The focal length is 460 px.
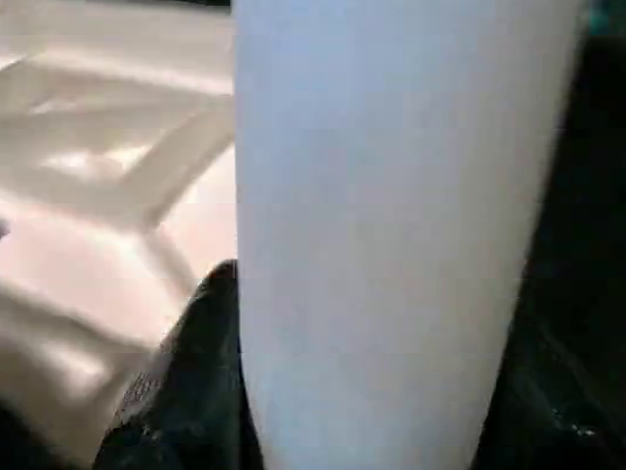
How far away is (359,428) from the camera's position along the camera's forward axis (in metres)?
0.062

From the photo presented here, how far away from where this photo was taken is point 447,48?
0.044 meters

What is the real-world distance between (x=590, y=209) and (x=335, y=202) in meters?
0.223

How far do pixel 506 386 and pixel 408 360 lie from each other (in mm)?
21

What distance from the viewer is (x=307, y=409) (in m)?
0.063

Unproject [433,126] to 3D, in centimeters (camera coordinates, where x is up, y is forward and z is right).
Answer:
(1.1, 4.7, 1.2)

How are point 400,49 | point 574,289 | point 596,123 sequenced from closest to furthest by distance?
point 400,49 < point 574,289 < point 596,123

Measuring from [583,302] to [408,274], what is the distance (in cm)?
17.0

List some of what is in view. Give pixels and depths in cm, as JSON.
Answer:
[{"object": "leg", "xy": [390, 193], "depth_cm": 4.9}]

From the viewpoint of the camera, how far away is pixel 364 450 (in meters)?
0.064

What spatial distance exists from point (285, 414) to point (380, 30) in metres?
0.051

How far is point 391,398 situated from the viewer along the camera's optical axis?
60 millimetres

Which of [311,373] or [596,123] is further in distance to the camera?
[596,123]

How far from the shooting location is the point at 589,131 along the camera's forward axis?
0.914 ft

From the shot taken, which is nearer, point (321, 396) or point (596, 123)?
point (321, 396)

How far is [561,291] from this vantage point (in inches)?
7.56

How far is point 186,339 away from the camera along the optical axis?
0.067m

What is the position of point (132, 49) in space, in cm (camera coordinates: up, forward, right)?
(13.8, 34.4, -13.4)
